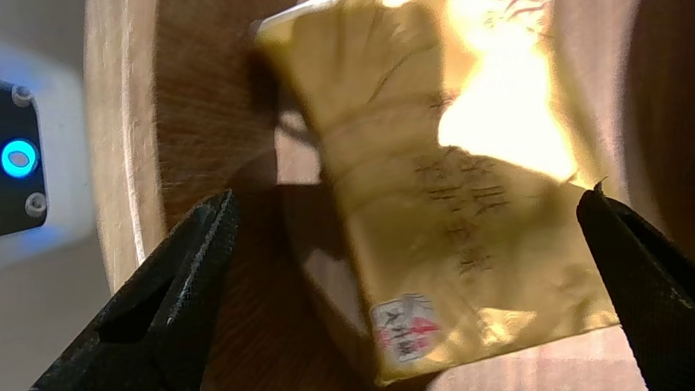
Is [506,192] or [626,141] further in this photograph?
[626,141]

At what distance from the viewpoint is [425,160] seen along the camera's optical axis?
14.1cm

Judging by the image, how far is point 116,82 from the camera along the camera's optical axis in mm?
117

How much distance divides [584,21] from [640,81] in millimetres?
35

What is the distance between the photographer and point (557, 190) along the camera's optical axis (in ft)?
0.444

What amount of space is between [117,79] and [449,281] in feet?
0.365

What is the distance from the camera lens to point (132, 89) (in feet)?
0.385

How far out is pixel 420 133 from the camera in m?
0.141

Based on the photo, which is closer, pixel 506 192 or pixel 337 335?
pixel 506 192

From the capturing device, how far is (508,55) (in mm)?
135

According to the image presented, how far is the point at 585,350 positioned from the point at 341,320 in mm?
116

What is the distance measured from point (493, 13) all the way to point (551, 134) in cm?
4.0

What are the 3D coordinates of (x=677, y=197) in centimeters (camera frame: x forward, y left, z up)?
(19.0, -14.5, -0.1)

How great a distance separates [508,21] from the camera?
0.134 metres

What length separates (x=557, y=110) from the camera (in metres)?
0.135

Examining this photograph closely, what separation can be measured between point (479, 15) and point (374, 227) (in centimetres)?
7.2

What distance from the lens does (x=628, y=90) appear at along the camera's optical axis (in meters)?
0.189

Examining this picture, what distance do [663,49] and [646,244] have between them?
0.473ft

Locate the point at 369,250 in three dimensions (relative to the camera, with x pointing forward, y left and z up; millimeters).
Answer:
(146, -8, -18)

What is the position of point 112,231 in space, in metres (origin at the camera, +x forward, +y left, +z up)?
(0.119, 0.062, -0.009)

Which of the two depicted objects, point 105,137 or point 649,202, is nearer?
point 105,137
